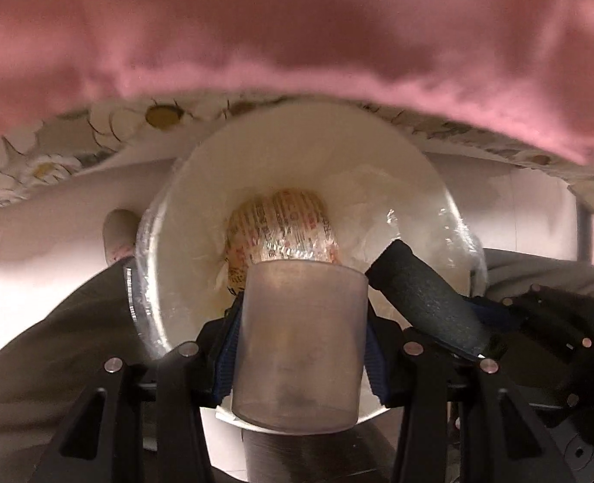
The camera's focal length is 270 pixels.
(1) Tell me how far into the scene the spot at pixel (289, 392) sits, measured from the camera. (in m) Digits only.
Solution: 0.069
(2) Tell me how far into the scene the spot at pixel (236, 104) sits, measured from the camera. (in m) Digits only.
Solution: 0.146
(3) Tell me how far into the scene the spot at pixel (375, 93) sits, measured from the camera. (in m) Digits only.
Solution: 0.060
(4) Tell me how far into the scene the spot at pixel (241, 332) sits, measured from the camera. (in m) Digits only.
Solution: 0.086
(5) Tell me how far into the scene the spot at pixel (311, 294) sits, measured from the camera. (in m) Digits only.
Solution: 0.084
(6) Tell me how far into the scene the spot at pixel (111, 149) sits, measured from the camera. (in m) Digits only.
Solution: 0.139
